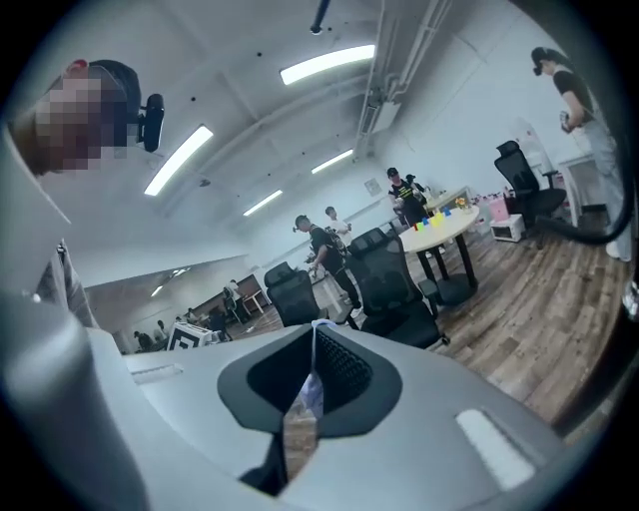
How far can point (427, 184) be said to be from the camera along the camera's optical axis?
9.823ft

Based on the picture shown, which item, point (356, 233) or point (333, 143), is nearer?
point (333, 143)

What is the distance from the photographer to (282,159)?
325.7cm

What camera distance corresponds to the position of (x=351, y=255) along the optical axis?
4.412 ft

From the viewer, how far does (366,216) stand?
186.46 inches

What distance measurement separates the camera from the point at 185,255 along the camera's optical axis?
2.582 metres

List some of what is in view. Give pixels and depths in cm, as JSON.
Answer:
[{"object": "round table", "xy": [444, 225], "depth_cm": 108.4}]

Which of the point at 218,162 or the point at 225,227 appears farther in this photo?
the point at 225,227

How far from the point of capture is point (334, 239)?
2.120m

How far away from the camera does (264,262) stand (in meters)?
5.047

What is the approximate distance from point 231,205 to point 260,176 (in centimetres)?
121.0

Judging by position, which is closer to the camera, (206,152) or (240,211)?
(206,152)

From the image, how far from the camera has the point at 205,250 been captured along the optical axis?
3254 millimetres

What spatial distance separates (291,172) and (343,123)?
1.893m

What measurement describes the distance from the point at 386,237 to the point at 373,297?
517 mm

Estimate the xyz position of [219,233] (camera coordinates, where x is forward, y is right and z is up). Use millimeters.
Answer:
(4094, -2978, 553)

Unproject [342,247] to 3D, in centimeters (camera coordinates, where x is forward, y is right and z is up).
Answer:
(217.7, 37.2, 6.2)

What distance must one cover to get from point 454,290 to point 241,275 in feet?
18.925
